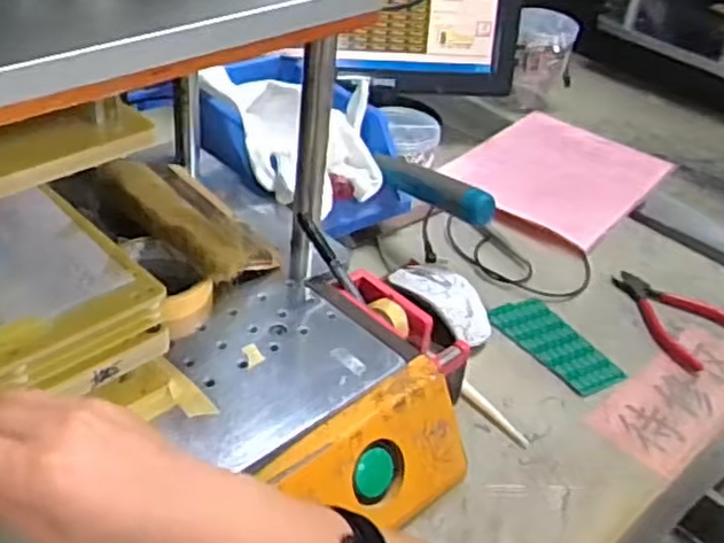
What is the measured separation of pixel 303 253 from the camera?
2.254ft

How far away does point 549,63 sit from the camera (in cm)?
110.7

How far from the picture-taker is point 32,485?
297mm

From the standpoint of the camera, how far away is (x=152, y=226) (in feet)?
2.041

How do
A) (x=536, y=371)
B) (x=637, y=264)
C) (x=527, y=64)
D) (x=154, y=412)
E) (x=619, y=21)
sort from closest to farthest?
(x=154, y=412)
(x=536, y=371)
(x=637, y=264)
(x=527, y=64)
(x=619, y=21)

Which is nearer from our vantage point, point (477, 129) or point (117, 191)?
point (117, 191)

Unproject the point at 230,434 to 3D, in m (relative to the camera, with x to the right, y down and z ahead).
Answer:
(-0.088, 0.109, 0.508)

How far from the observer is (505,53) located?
0.992 metres

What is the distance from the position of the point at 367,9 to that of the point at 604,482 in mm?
407

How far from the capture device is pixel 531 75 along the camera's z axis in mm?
1134

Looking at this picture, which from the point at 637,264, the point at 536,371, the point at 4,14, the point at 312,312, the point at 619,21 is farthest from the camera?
the point at 619,21

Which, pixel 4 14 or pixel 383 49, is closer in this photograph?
pixel 4 14

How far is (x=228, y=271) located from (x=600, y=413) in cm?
34.7

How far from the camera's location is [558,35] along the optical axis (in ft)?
3.619

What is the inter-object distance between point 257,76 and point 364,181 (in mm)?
184

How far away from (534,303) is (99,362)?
445 millimetres

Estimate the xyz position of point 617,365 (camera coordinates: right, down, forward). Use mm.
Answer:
(237, 88, 730)

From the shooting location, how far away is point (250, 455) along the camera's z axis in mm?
496

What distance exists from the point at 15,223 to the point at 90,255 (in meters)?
0.066

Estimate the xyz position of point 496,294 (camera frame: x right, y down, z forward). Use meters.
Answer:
(0.135, 0.023, 0.787)

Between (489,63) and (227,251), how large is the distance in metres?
0.546

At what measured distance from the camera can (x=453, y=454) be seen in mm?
583

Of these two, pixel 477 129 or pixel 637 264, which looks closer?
pixel 637 264
